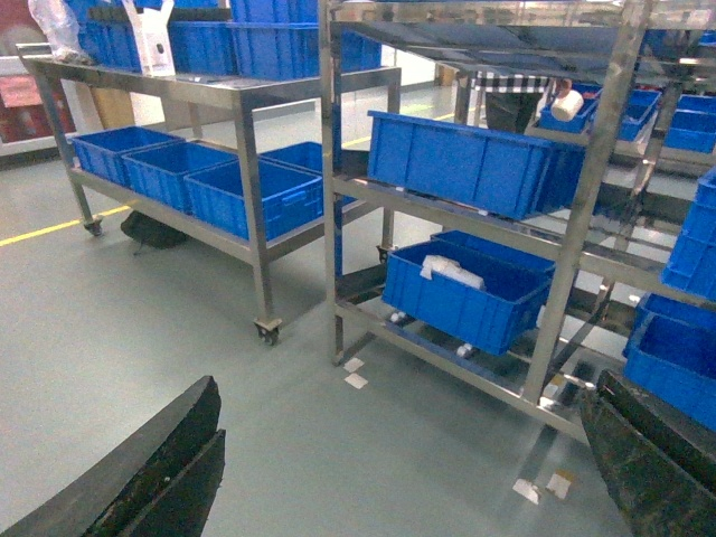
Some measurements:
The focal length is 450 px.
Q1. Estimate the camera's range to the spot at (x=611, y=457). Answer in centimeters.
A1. 9 centimeters

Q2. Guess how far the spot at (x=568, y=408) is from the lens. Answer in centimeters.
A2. 106 centimeters

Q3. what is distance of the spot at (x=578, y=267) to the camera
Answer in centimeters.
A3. 88 centimeters

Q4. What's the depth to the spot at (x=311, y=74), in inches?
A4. 59 inches

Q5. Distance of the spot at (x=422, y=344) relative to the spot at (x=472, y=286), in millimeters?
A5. 212 millimeters

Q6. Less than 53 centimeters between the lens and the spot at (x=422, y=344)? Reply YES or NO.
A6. NO

